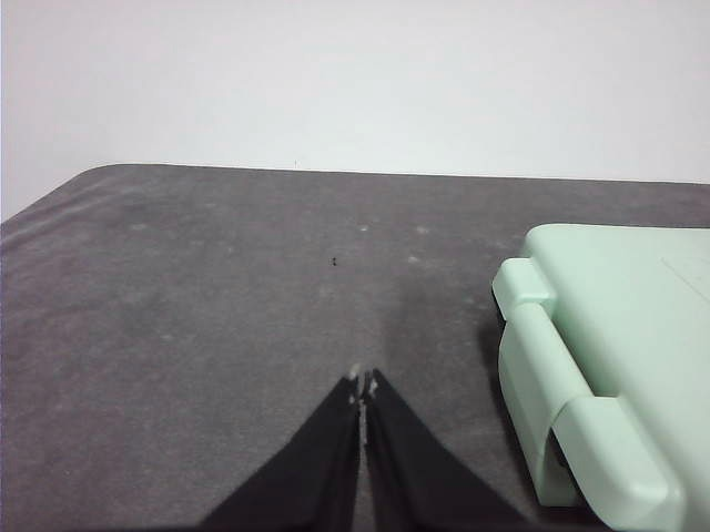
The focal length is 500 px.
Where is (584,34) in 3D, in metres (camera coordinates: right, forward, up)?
(0.276, 0.633, 0.290)

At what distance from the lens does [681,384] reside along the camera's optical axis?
0.205 m

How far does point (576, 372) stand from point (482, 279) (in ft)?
0.744

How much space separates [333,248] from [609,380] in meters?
0.317

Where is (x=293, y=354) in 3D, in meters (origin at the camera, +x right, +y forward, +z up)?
(-0.049, 0.353, -0.061)

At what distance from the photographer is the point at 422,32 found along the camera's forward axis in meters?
0.628

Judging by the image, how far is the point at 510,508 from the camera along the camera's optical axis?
6.9 centimetres

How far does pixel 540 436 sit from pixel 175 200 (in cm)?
49.6

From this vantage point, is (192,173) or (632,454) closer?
(632,454)

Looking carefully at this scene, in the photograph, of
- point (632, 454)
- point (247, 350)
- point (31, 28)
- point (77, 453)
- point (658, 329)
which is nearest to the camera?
point (632, 454)

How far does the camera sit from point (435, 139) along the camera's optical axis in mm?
693

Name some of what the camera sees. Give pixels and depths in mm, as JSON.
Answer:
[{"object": "griddle cover", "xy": [599, 365], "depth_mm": 231}]

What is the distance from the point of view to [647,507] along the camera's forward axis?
0.172 m

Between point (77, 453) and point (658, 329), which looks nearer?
point (658, 329)

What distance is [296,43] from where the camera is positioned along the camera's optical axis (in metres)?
0.632

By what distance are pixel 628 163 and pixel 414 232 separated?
0.379 m

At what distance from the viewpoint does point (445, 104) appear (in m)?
0.671

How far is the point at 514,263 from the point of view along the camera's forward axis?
315 millimetres
